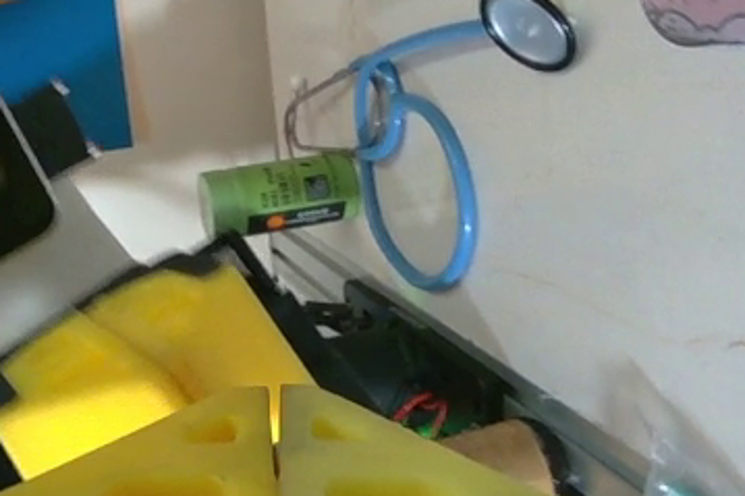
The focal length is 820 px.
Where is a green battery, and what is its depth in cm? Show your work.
Position in the image: (291, 194)
Edge pixels: (201, 208), (358, 182)
Apparent span = sqrt((358 - 201)**2 + (208 - 182)**2) = 159 px
Real span ~ 11.3 cm
Depth = focal length * real span / apparent span = 820 * 11.3 / 159 = 58.3 cm
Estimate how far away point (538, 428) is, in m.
0.39
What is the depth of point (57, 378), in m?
0.14
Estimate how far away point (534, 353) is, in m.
0.40
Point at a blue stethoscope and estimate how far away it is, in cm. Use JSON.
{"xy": [526, 23], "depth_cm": 33.8}
